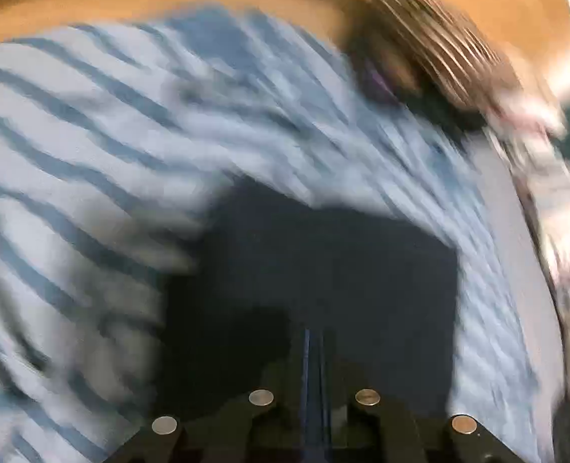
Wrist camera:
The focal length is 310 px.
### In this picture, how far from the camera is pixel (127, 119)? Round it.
I'd estimate 19 centimetres.

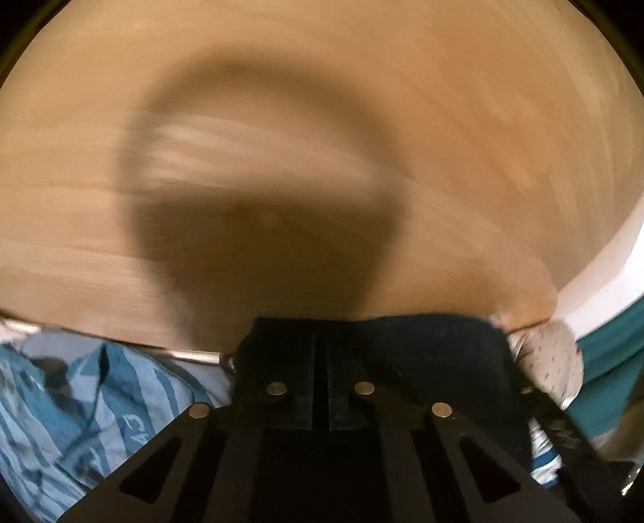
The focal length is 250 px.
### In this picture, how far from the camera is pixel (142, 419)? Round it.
I'd estimate 18 centimetres.

